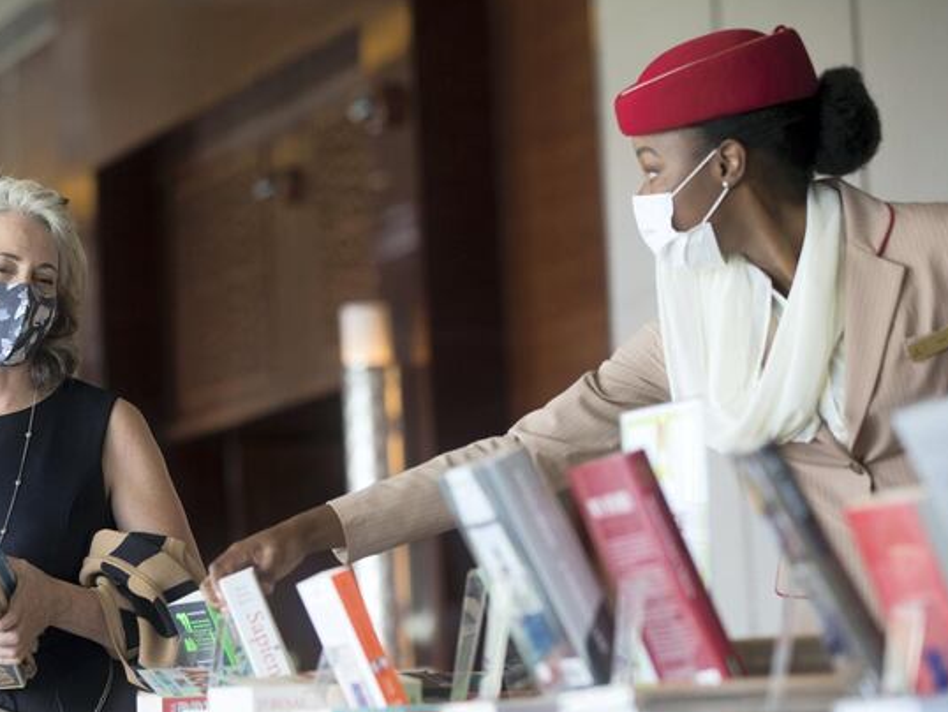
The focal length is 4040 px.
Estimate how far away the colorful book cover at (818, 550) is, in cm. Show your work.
Opposite edges: (746, 451), (878, 683)
Actual size ≈ 29.1 cm
Apparent size = √((878 − 746)² + (683 − 451)²) = 267 px
Depth = focal length × actual size / apparent size = 4040 × 29.1 / 267 = 440.3 cm
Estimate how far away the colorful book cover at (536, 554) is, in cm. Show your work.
Opposite edges: (483, 456), (593, 686)
Actual size ≈ 29.1 cm
Apparent size = √((593 − 483)² + (686 − 456)²) = 255 px
Depth = focal length × actual size / apparent size = 4040 × 29.1 / 255 = 461.0 cm
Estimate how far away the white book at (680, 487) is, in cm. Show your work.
Opposite edges: (686, 401), (708, 582)
Actual size ≈ 21.2 cm
Apparent size = √((708 − 686)² + (582 − 401)²) = 182 px
Depth = focal length × actual size / apparent size = 4040 × 21.2 / 182 = 470.6 cm
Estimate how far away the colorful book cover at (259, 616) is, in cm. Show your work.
Opposite edges: (230, 574), (276, 677)
Actual size ≈ 14.1 cm
Apparent size = √((276 − 230)² + (677 − 574)²) = 113 px
Depth = focal length × actual size / apparent size = 4040 × 14.1 / 113 = 504.1 cm
